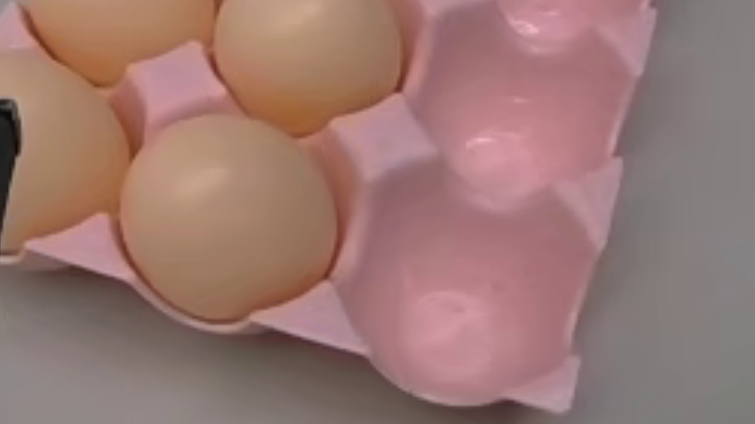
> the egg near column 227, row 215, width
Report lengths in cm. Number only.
3.8
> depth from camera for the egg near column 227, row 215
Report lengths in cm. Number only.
20.8
